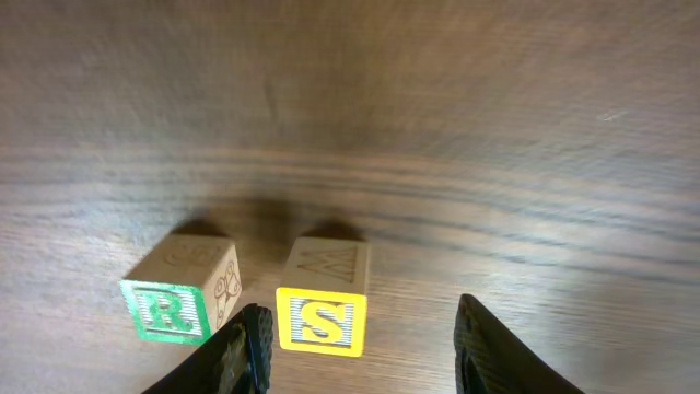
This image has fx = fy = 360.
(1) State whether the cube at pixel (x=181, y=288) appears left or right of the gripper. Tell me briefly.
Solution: Left, judging by the image.
